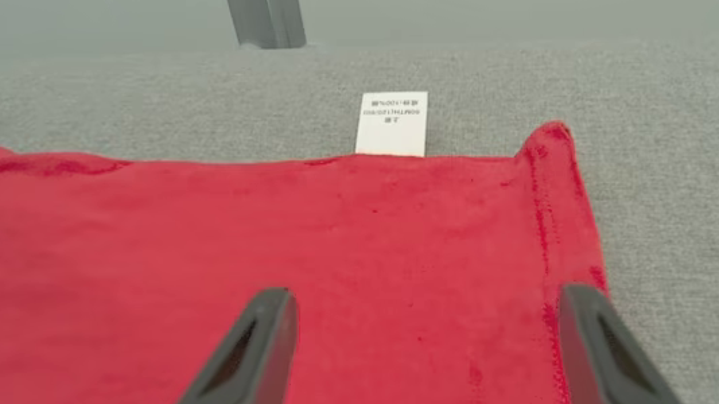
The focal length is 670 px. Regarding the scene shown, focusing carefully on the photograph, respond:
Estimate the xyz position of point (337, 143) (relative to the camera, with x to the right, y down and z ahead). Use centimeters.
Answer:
(-0.8, -2.4, 28.1)

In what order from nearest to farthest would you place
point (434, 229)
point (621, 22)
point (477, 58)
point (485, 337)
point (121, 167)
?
point (485, 337) → point (434, 229) → point (121, 167) → point (477, 58) → point (621, 22)

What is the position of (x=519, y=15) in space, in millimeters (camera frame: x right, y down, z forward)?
(157, -180, 652)

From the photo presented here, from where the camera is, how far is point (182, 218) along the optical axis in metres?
0.242

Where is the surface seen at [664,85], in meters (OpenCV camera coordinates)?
(0.141, -0.053, 0.302)

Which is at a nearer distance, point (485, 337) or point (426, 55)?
point (485, 337)

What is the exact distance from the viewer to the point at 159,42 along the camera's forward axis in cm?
74.1

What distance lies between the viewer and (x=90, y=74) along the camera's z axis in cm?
37.1

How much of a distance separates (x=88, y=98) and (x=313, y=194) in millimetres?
162

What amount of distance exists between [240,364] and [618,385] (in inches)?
1.96

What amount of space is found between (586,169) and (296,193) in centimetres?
11.0

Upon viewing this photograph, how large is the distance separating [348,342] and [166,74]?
227mm

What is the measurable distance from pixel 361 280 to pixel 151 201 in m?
0.091

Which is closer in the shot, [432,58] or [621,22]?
[432,58]

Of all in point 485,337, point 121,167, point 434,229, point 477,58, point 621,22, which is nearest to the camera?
point 485,337

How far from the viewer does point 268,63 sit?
36.6cm

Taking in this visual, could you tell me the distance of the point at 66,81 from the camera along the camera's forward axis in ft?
1.204

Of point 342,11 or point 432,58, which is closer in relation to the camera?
point 432,58

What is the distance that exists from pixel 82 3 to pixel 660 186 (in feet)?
2.185

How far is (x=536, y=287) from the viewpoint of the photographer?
7.79 inches

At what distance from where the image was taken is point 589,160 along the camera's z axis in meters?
0.253

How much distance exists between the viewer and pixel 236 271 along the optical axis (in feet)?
0.714

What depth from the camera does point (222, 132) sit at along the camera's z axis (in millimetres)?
302
